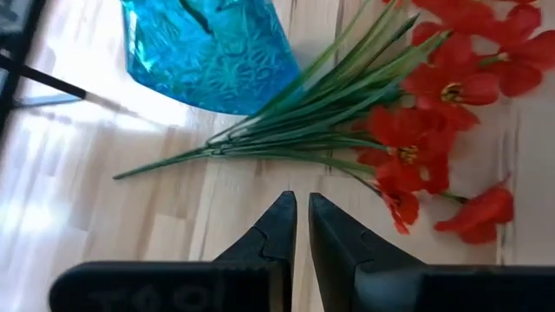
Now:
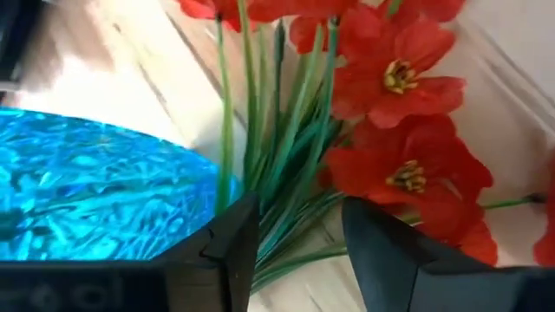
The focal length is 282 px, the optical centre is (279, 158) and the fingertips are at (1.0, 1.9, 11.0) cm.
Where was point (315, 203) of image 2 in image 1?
[338, 137]
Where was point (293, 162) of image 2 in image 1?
[349, 101]
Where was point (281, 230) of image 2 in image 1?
[296, 135]
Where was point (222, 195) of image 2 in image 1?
[284, 93]
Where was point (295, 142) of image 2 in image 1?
[357, 91]
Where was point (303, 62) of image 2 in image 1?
[407, 49]
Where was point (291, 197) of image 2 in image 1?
[324, 120]
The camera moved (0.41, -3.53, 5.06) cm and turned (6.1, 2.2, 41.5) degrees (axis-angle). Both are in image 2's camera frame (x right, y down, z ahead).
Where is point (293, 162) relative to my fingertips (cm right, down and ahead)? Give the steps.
Same point in image 1: (349, 101)
Lens distortion: small
Corrected for the turn = (349, 101) rotated by (-6.1, -2.2, -41.5) degrees = (294, 102)
Parallax in y = 102 - 162 = -60 px
Pixels from centre = 102 - 158 = -56 px
Depth = (focal length * move down - pixels from centre * move ahead) / parallax = (282 * (-3.53) - (-56) * 5.06) / (-60) = (-995.46 - (-283.36)) / (-60) = -712.1 / (-60) = 11.9 cm
Right of the camera = (x - centre x) * depth / focal length = (293 - 279) * 11.9 / 282 = 0.6 cm
Down from the camera = (y - centre y) * depth / focal length = (162 - 158) * 11.9 / 282 = 0.2 cm
Offset = (right, down, depth) - fingertips = (0.6, 0.2, 11.9) - (1.0, 1.9, 11.0) = (-0.4, -1.7, 0.9) cm
If I closed now, would that point be between the fingertips? maybe
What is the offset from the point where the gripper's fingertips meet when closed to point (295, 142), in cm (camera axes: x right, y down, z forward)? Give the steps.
Same point in image 1: (357, 91)
Lens distortion: small
Corrected for the turn = (357, 91) rotated by (-6.1, -2.2, -41.5) degrees = (293, 90)
Parallax in y = 90 - 142 = -52 px
Pixels from centre = 90 - 158 = -68 px
Depth = (focal length * move down - pixels from centre * move ahead) / parallax = (282 * (-3.53) - (-68) * 5.06) / (-52) = (-995.46 - (-344.08)) / (-52) = -651.38 / (-52) = 12.5 cm
Right of the camera = (x - centre x) * depth / focal length = (295 - 279) * 12.5 / 282 = 0.7 cm
Down from the camera = (y - centre y) * depth / focal length = (142 - 158) * 12.5 / 282 = -0.7 cm
Offset = (right, down, depth) - fingertips = (0.7, -0.7, 12.5) - (1.0, 1.9, 11.0) = (-0.3, -2.6, 1.5) cm
If I closed now, would that point be between the fingertips? no
